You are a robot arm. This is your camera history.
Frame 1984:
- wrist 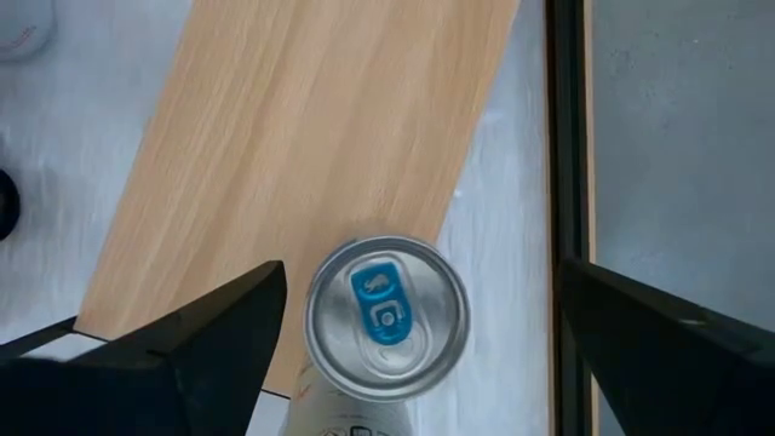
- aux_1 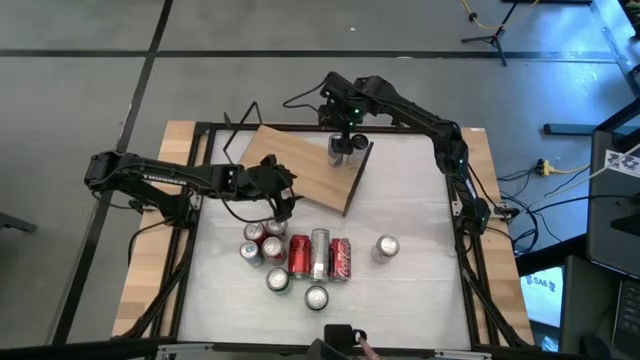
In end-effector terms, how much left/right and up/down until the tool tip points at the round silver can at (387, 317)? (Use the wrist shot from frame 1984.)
1.0 cm left and 1.5 cm down
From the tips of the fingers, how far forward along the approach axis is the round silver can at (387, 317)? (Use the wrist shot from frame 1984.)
0.7 cm
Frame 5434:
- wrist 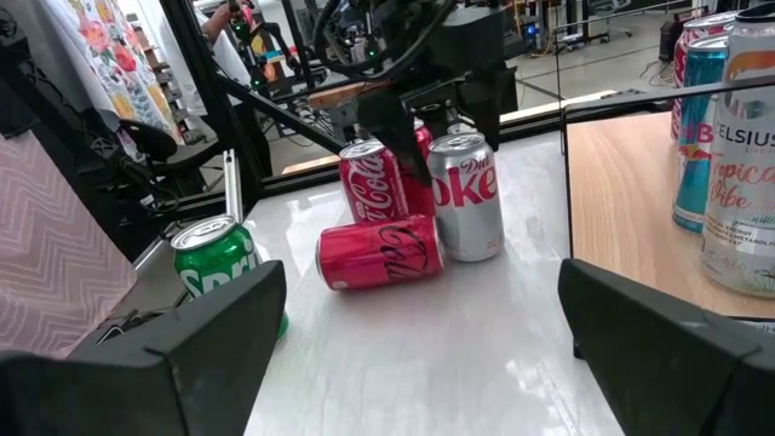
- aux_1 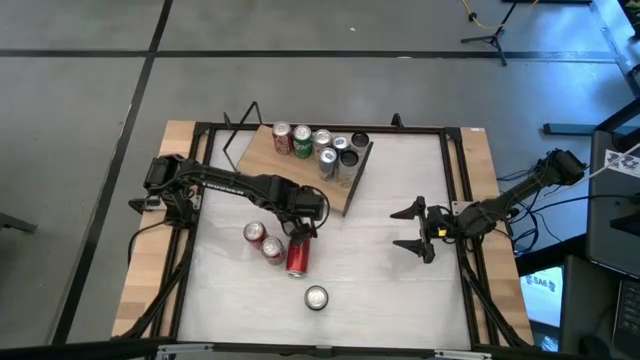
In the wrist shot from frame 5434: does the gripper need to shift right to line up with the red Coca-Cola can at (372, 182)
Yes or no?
no
